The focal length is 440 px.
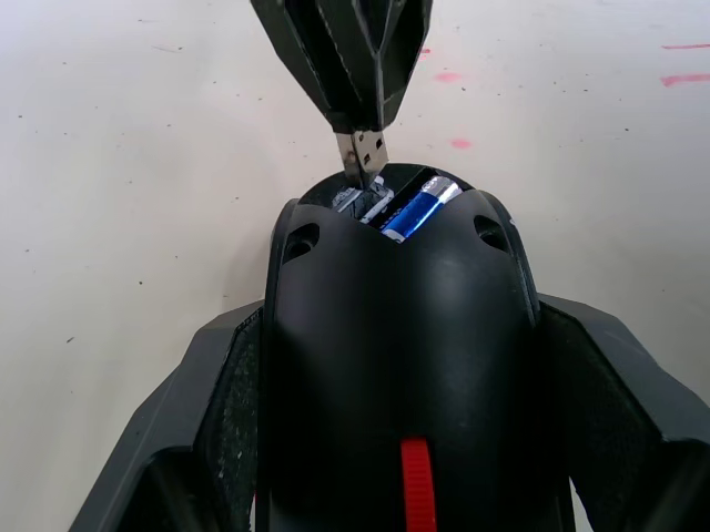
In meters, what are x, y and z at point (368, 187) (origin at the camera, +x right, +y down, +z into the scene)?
(0.003, -0.019, 0.101)

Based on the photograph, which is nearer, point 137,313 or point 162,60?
point 137,313

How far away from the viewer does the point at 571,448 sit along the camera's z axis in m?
0.07

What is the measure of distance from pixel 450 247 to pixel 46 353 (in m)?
0.10

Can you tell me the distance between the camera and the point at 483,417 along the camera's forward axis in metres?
0.07

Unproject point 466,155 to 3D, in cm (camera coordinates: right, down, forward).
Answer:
(3.5, -3.6, 13.6)

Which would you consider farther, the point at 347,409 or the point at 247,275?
the point at 247,275

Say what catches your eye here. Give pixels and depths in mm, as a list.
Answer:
- receiver (366, 145): 94 mm
- battery (414, 210): 96 mm

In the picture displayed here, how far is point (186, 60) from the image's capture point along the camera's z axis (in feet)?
0.56

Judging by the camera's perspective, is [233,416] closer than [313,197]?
Yes

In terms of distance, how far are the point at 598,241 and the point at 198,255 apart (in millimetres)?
110

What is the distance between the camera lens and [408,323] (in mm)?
81

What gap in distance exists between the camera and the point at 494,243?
99 millimetres

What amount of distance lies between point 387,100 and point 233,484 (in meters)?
0.07

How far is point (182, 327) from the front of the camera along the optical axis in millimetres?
109

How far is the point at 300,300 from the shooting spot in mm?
87

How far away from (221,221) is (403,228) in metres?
0.06

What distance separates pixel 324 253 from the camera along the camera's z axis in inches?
3.62
